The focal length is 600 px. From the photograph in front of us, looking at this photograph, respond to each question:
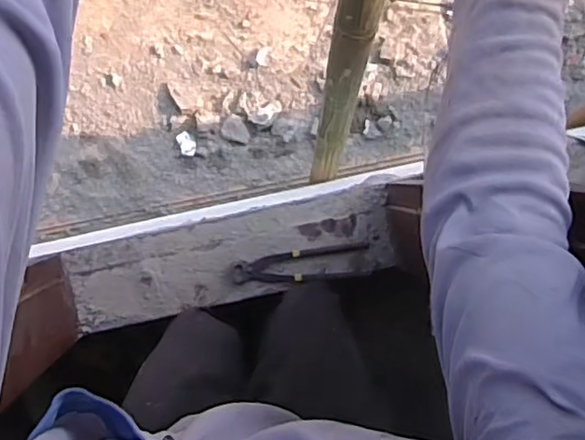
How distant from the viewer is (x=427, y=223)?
397mm

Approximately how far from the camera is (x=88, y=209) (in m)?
2.074

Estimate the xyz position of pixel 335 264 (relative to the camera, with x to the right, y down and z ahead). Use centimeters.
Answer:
(6.7, 6.9, 93.7)

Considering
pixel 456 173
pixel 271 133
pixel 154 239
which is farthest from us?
pixel 271 133

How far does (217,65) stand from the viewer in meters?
2.126

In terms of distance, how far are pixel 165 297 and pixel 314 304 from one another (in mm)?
233

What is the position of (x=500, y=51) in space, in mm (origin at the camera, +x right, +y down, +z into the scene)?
(138, -111, 400)

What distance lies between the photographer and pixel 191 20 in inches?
84.30

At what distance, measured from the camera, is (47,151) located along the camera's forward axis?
0.242m

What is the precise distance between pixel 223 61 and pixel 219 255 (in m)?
1.353

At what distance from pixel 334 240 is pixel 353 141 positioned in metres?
1.228

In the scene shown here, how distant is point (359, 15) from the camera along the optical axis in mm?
886

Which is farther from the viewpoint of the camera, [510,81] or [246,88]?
[246,88]

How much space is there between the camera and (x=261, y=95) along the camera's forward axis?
2.126 m

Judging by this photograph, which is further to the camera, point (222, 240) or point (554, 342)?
point (222, 240)

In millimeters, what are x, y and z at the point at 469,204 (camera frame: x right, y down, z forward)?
(111, -10, 378)

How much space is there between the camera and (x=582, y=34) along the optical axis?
2196 millimetres

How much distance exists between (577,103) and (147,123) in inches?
60.47

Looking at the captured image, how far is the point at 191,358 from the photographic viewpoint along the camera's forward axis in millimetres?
777

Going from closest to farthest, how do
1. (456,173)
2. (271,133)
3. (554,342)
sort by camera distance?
(554,342), (456,173), (271,133)

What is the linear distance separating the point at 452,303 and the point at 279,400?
433 millimetres

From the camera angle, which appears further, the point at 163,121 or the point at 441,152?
the point at 163,121

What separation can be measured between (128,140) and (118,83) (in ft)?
0.667
